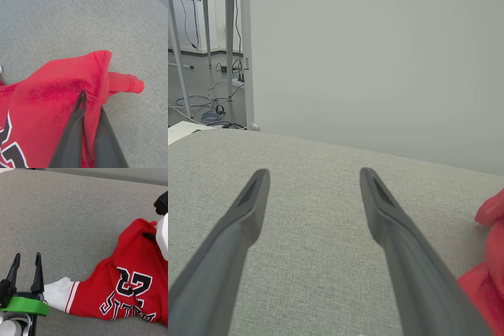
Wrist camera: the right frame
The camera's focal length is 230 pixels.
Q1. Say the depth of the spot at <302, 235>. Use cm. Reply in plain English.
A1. Looking through the camera, the spot at <302, 235> is about 26.3 cm away.

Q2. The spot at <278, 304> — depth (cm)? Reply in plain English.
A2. From where the picture was taken, the spot at <278, 304> is about 20.1 cm away.

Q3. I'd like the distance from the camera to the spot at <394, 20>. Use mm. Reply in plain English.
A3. In camera coordinates, the spot at <394, 20> has a depth of 525 mm.

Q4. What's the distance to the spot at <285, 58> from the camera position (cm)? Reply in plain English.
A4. The estimated depth of the spot at <285, 58> from the camera is 61.3 cm.

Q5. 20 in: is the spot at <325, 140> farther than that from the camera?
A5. Yes.

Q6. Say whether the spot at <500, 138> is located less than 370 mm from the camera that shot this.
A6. No.

